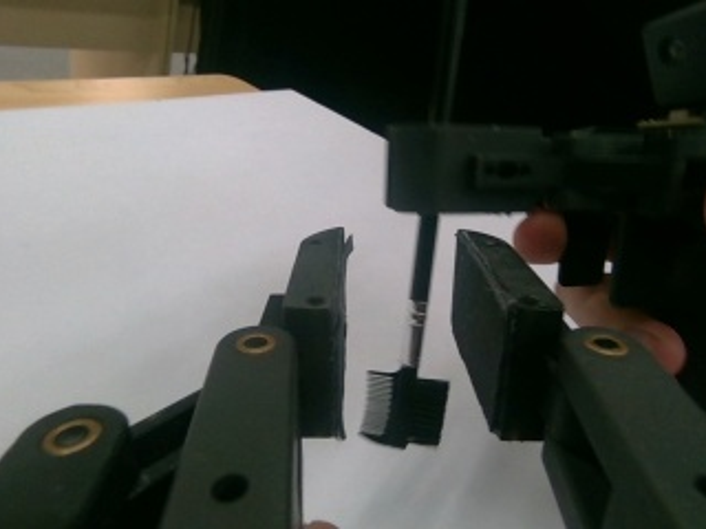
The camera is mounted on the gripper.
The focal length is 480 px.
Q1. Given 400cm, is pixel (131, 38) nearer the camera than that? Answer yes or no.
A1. Yes

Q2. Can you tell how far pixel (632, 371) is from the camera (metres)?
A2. 0.066m

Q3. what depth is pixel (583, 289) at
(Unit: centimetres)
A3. 17.2cm

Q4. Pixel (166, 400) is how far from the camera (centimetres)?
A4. 19.5cm

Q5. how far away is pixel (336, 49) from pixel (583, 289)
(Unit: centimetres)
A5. 119.5cm

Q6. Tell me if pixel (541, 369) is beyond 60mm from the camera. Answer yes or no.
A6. Yes

